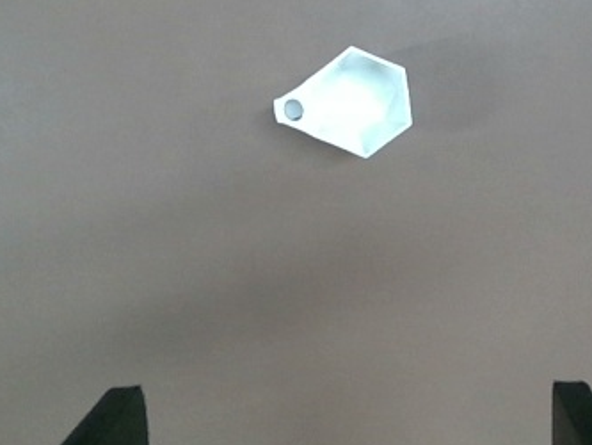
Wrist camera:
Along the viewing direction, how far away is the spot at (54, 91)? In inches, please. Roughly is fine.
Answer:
Looks like 25 inches.
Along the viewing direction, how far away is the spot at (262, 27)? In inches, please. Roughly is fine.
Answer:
Looks like 24 inches.
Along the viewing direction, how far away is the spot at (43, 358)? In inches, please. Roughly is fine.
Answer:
Looks like 28 inches.
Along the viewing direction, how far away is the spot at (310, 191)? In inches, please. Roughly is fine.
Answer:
Looks like 25 inches.
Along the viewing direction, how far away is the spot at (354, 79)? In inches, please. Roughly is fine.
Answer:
Looks like 23 inches.
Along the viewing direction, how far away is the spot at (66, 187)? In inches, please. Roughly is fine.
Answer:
Looks like 26 inches.
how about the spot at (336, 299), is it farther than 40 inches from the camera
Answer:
Nope
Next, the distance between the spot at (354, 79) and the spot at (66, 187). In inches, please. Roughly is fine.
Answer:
approx 11 inches
